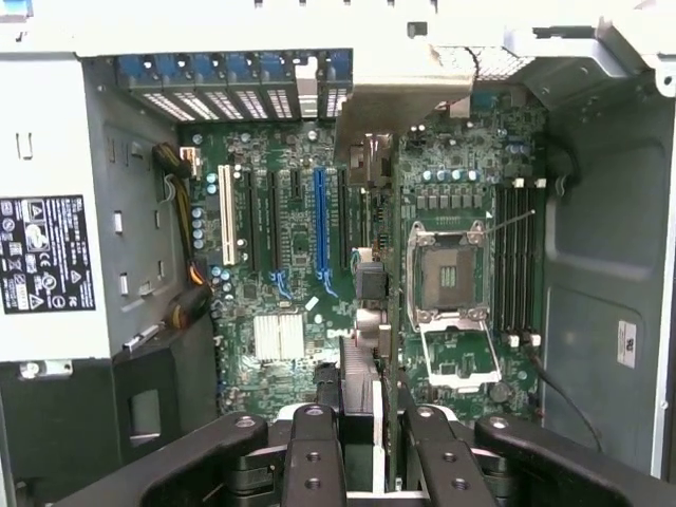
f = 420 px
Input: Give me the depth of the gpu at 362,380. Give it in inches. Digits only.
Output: 5.2
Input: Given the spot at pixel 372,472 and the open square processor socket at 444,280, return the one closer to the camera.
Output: spot at pixel 372,472
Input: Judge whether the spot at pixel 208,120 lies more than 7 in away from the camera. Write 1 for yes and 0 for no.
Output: 1
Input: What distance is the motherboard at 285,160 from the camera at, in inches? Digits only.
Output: 14.4
